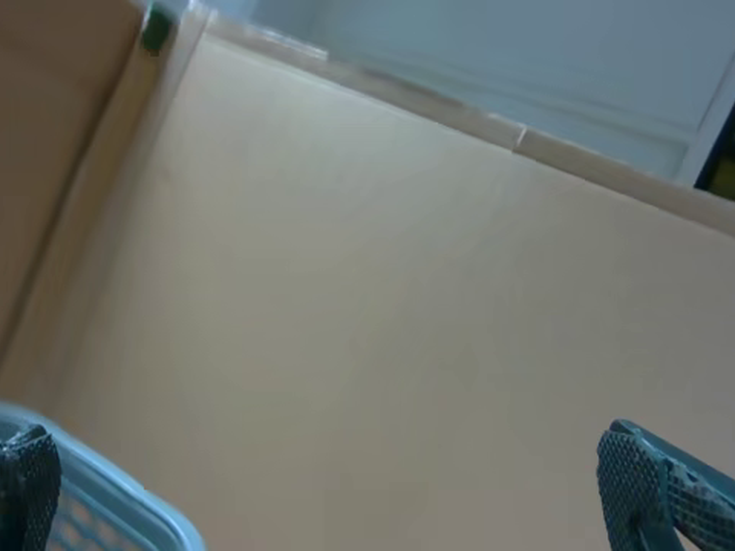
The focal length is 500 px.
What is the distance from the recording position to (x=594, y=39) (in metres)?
2.173

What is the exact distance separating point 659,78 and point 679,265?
1897mm

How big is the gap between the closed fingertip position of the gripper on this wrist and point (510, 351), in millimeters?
521

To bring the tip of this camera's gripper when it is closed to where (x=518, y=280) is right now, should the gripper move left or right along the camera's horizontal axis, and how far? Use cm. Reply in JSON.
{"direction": "right", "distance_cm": 18.1}

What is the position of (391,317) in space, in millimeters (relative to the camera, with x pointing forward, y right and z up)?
(619, 28, -52)

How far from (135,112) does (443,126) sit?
43.2 cm

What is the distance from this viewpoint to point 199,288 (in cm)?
68.6

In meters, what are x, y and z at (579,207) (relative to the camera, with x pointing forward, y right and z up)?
(0.582, 0.243, 0.078)

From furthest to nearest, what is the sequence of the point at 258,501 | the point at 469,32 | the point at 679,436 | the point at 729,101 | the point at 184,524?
the point at 469,32
the point at 729,101
the point at 258,501
the point at 679,436
the point at 184,524

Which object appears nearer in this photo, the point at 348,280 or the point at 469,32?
the point at 348,280

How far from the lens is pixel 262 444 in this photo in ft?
2.143

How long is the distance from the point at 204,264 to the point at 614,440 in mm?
659

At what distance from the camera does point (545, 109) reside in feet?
7.294

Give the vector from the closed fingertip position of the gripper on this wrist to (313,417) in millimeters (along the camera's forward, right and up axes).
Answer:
(542, -65, -148)

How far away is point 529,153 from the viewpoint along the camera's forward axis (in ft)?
1.975

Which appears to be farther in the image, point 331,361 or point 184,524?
point 331,361

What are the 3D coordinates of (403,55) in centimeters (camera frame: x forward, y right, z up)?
(250.7, 17.8, 110.5)

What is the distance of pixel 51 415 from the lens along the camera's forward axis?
739 millimetres

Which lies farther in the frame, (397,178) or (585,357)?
(397,178)

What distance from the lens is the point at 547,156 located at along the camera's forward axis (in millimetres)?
597

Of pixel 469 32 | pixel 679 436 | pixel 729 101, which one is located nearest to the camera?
pixel 679 436

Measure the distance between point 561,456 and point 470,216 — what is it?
292mm

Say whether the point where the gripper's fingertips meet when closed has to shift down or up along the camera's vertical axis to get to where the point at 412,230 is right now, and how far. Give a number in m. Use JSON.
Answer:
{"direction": "up", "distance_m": 0.090}

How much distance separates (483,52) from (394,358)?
7.052 ft

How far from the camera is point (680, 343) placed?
0.546m

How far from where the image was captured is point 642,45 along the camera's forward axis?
2099 mm

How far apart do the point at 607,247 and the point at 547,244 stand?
0.063 metres
